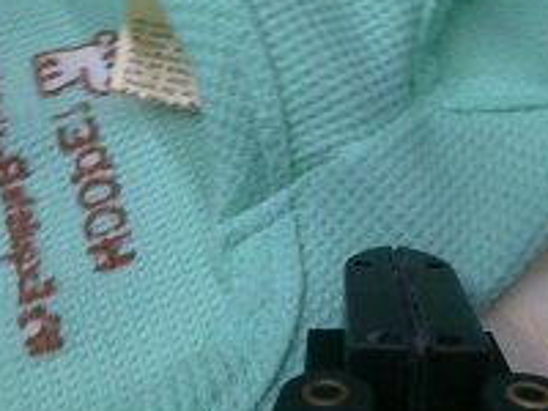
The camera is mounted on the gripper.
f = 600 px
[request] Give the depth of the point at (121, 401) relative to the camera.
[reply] around 9.4cm
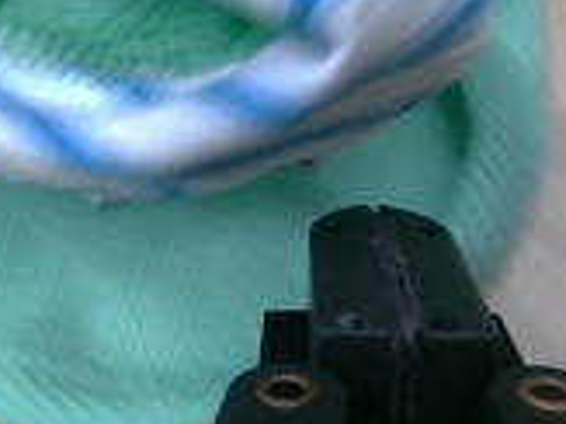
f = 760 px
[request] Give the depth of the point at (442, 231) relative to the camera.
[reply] around 9.4cm
